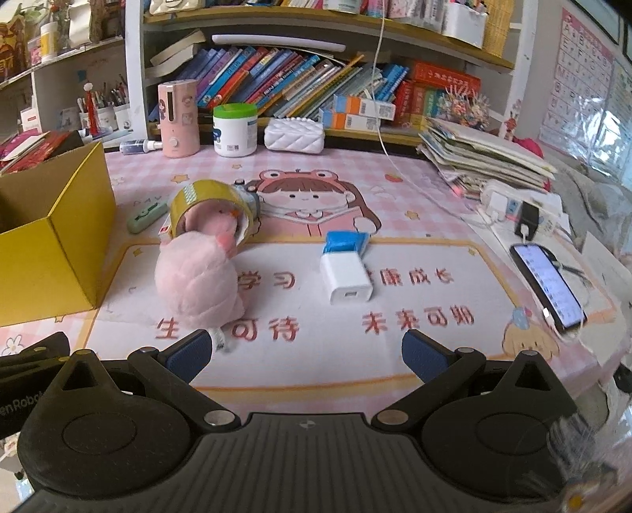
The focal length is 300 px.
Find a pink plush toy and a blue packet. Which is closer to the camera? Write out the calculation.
Pink plush toy: pixel (197, 282), depth ≈ 21.5 cm
Blue packet: pixel (345, 240), depth ≈ 33.9 cm
Comparison: 21.5 < 33.9
Closer to the camera: pink plush toy
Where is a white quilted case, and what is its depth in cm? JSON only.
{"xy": [294, 136], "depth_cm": 56.5}
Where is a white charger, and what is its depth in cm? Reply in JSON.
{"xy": [345, 282], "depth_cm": 28.5}
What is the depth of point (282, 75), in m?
0.61
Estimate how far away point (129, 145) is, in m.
0.56
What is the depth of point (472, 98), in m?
0.62
